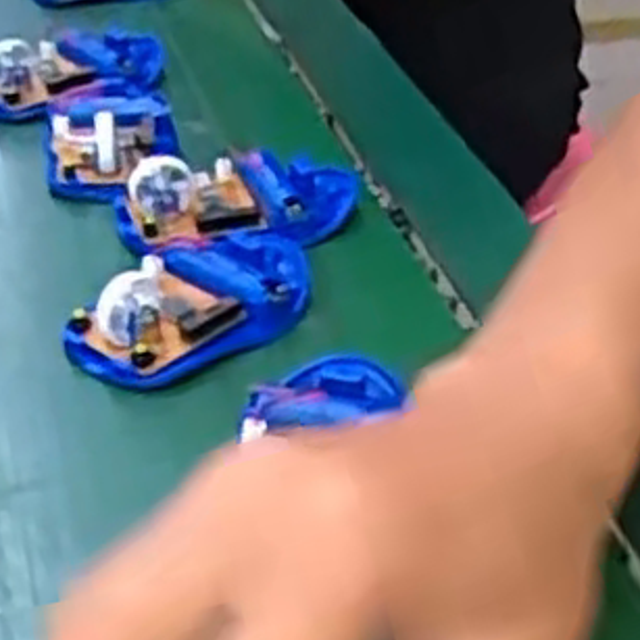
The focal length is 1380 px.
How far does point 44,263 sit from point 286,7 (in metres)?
0.282

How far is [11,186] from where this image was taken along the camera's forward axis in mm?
587

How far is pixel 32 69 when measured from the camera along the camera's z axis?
636 mm

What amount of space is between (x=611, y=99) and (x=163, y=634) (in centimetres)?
222.7

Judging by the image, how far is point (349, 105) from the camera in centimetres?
66.2

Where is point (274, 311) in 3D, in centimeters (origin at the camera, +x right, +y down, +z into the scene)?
(-1.6, -0.3, 49.2)

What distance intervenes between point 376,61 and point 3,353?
0.304 metres

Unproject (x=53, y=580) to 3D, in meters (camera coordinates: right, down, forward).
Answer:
(-0.075, 0.074, 0.387)

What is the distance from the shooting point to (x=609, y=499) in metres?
0.316

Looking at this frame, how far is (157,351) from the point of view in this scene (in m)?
0.471

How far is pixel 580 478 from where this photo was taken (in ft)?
1.010

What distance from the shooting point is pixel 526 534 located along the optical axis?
273 millimetres

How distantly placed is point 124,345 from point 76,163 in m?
0.132

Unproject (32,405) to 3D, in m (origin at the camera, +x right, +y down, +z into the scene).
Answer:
(-0.095, 0.028, 0.450)

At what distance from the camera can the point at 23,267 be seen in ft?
1.710

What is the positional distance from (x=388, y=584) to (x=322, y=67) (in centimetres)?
46.8

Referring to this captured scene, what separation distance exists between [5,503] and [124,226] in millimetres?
161

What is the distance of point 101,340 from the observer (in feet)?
1.530
